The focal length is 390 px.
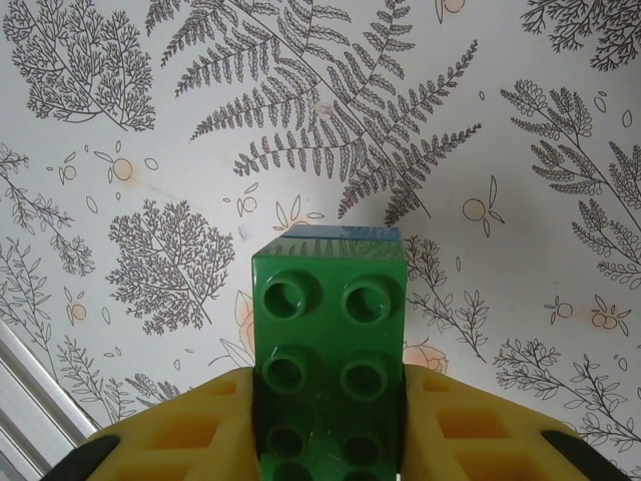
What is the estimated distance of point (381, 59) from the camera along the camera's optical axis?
14.2 cm

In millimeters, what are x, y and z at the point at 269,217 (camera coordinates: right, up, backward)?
(-22, 9, -159)

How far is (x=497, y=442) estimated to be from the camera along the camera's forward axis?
0.06 meters

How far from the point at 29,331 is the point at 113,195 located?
0.279ft

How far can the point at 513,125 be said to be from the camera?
13.9cm

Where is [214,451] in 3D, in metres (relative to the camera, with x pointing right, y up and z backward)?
(-0.017, -0.033, -0.061)

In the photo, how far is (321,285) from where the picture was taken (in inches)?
3.07

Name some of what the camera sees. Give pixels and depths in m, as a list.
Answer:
- dark green brick (329, 341): 0.080 m

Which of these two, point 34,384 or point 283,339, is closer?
point 283,339

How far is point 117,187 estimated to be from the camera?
16.7 cm

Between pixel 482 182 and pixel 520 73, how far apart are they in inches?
1.55

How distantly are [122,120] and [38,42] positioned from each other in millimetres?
47

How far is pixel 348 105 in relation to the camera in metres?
0.15

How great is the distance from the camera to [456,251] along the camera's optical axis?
150 millimetres

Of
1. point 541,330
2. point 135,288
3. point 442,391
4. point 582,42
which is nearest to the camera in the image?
point 442,391

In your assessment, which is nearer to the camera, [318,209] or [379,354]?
[379,354]

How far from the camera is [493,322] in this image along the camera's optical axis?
0.15 m

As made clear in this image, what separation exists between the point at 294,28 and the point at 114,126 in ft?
0.28
